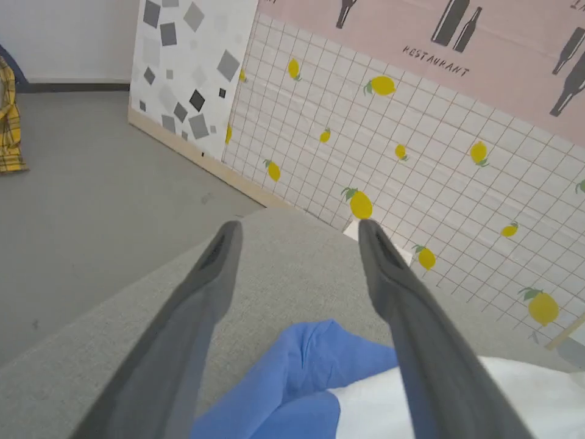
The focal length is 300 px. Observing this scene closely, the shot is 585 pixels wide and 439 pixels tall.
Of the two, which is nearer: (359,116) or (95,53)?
(359,116)

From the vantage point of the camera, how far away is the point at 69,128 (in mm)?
1139

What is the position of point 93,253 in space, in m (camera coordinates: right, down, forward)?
(-0.487, 0.083, 0.726)

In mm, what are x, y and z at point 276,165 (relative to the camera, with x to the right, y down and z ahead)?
(-55, -190, 1048)

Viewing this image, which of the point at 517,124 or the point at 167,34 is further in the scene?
the point at 167,34

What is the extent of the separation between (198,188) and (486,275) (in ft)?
3.161

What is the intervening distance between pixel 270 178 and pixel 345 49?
0.471 m

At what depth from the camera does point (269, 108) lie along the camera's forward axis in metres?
0.986

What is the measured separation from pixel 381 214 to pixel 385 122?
0.272 metres

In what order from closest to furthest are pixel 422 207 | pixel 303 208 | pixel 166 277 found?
pixel 166 277
pixel 422 207
pixel 303 208

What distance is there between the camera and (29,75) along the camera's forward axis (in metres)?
1.240

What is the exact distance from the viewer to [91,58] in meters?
1.391

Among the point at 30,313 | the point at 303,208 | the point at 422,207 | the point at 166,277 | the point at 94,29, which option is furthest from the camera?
the point at 94,29

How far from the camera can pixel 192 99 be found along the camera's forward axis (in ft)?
3.641

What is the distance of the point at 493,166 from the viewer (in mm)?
763

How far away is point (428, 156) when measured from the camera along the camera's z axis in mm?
823

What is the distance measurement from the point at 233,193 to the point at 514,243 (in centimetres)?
90.1

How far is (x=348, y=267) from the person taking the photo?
408 mm

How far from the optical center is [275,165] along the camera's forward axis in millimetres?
1050

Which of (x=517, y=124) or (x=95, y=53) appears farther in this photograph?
(x=95, y=53)

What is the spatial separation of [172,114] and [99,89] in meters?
0.668

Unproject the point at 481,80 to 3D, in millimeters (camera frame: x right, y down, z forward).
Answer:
(455, -334, 710)
